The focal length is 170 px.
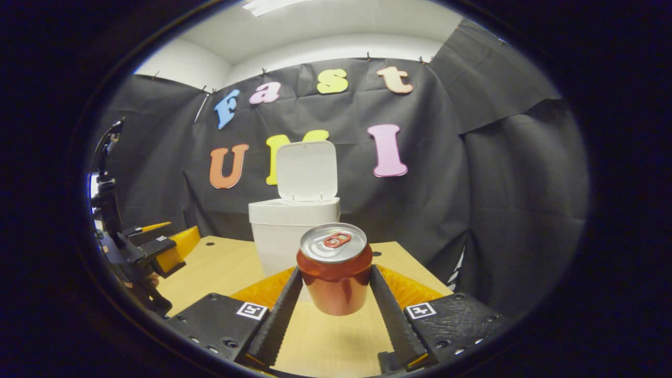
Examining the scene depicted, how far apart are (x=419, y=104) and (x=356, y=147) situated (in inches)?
19.06

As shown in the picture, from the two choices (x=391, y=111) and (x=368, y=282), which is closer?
(x=368, y=282)

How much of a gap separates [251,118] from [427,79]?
1.178 metres

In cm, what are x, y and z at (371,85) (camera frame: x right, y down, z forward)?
(21.2, -71.8, 82.5)

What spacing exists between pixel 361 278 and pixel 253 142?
101.0cm

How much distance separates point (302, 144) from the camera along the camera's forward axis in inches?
20.08

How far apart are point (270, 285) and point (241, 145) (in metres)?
1.033

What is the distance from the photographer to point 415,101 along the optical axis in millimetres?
756

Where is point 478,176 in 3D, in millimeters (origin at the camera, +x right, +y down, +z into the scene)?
(678, -73, 579)

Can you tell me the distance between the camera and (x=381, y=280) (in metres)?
0.102

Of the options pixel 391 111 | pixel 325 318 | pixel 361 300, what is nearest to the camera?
pixel 361 300

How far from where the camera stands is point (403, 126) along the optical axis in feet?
2.532

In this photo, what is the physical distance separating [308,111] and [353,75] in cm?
42.3

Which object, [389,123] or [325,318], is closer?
[325,318]

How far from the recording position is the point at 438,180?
29.13 inches

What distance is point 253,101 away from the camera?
0.902m

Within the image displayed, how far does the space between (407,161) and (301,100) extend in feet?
2.434

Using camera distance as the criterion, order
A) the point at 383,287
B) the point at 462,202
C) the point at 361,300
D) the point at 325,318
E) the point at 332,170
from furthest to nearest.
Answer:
the point at 462,202 > the point at 332,170 > the point at 325,318 > the point at 361,300 > the point at 383,287

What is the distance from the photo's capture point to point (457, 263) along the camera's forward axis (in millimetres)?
690

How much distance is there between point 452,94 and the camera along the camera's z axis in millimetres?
626

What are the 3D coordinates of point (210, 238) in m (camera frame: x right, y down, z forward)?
(-0.792, 0.347, 0.784)

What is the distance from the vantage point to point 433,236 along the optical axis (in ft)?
2.393

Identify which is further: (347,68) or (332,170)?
(347,68)
